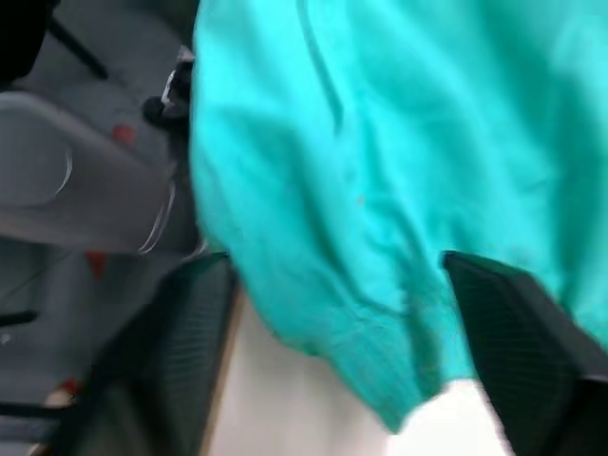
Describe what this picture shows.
A crumpled teal cloth lies on a white surface between two dark gripper fingers, with a grey container off to the left.
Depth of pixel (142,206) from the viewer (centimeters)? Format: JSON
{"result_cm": 30.1}
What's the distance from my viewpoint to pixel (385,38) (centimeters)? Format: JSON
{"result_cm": 12.6}
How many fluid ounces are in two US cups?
There are 16 US fluid ounces in two US cups.
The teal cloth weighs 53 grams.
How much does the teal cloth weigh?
The teal cloth weighs 53 grams.
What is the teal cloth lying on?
A white surface
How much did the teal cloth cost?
Can't tell from the photo
